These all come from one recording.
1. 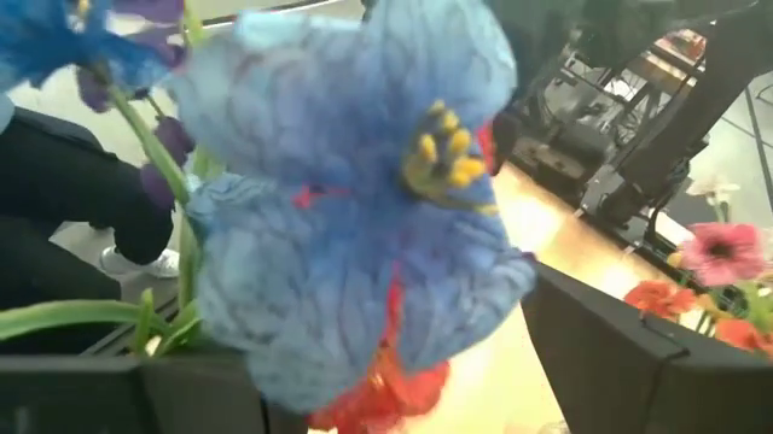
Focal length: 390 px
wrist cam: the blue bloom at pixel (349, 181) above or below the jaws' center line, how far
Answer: 38 mm up.
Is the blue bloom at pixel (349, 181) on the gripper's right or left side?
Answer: Left.
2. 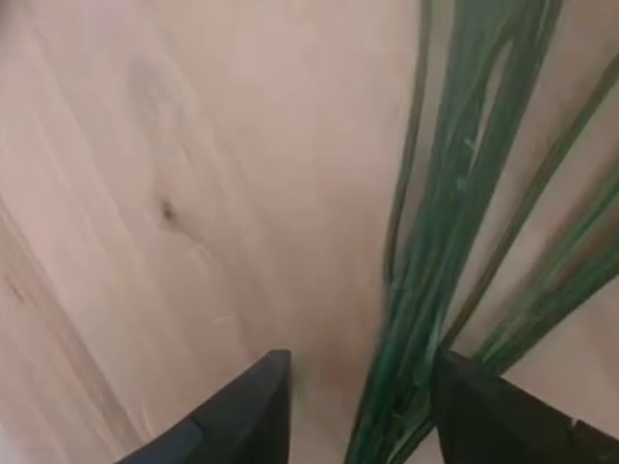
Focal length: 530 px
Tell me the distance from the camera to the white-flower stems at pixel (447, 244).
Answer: 99 mm.
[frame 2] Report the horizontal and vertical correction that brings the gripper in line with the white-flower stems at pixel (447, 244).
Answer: 14 mm right, 29 mm up.
